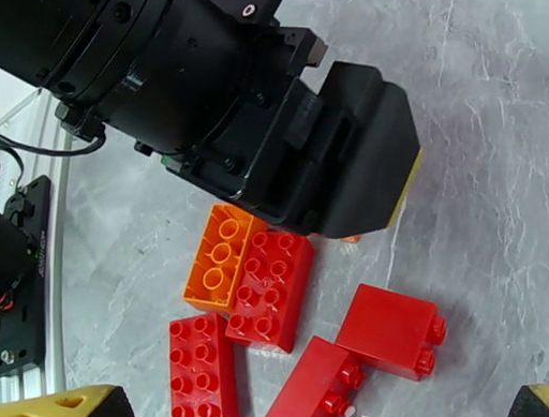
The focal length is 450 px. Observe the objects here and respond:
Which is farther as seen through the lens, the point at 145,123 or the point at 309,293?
the point at 309,293

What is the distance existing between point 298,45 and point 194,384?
17.2cm

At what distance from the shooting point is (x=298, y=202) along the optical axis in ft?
0.483

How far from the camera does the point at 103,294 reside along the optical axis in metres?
0.306

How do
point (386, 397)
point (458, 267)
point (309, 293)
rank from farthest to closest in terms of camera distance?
1. point (309, 293)
2. point (458, 267)
3. point (386, 397)

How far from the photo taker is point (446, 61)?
30.2 cm

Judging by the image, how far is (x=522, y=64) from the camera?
275 millimetres

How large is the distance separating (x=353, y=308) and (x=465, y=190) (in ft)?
0.338

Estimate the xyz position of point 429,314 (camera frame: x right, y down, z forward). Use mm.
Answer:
(67, 47, 185)

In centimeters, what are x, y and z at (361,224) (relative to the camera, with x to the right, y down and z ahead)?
(3.1, 0.6, 16.1)

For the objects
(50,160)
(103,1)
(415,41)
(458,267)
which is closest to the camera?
(103,1)

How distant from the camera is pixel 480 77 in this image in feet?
0.928

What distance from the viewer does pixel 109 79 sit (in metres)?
0.120

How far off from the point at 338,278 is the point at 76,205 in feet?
0.823

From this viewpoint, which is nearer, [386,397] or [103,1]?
[103,1]

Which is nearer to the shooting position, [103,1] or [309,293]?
[103,1]

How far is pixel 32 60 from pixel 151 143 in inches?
2.13

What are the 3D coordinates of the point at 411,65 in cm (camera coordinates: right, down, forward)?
(10.1, -10.6, 31.3)

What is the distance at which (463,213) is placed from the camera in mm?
237

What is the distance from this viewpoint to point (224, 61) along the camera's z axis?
0.459 feet

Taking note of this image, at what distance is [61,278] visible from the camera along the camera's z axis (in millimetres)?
338

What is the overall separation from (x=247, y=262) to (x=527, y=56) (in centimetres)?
24.6

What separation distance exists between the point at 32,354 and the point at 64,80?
258 millimetres
